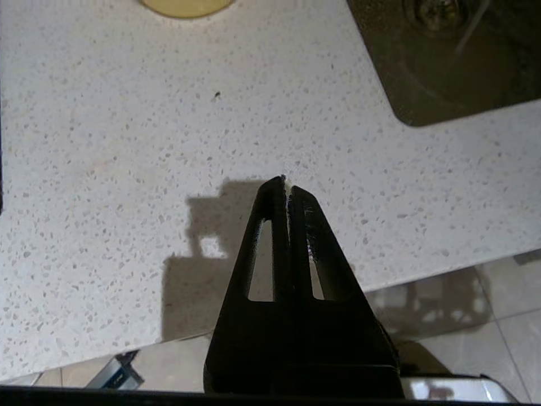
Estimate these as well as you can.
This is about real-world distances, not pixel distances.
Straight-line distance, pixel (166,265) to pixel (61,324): 8 cm.
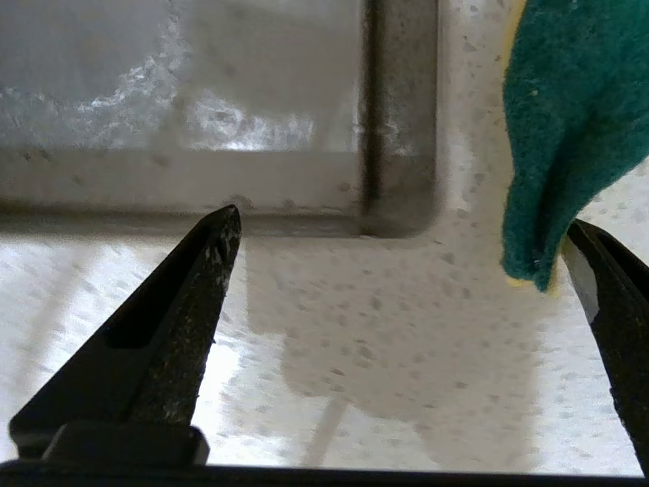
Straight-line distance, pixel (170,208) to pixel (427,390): 10 cm.
